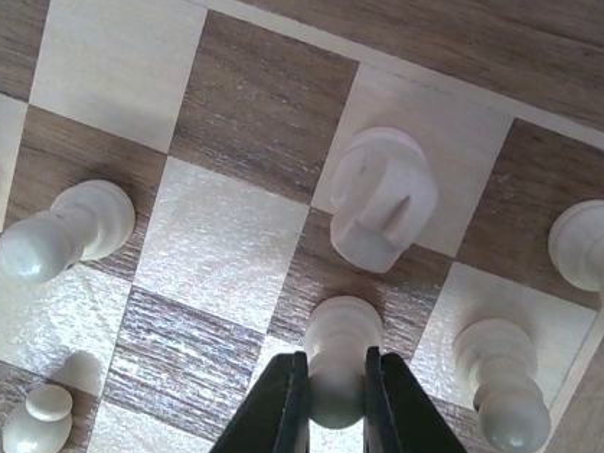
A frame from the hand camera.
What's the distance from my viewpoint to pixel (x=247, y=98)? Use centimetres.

I'd say 10.9 cm.

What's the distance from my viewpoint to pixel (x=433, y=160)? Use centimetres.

I'd say 10.7 cm.

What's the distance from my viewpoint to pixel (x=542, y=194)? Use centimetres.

I'd say 10.6 cm.

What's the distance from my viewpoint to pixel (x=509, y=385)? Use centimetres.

I'd say 9.6 cm.

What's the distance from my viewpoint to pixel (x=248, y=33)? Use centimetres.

I'd say 10.5 cm.

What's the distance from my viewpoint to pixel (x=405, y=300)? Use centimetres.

I'd say 11.6 cm.

